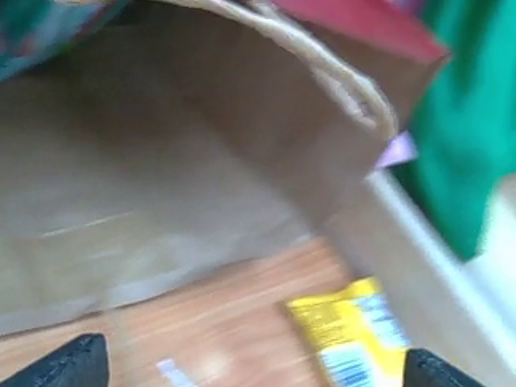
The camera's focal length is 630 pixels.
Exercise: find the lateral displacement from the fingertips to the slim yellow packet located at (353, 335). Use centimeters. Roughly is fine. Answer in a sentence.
The arm's lateral step to align the jaws with the slim yellow packet located at (353, 335) is 5 centimeters right.

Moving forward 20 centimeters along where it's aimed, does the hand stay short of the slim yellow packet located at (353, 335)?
no

